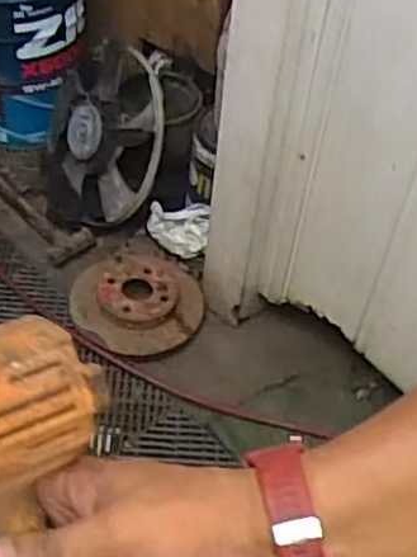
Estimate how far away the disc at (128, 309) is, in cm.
140.1
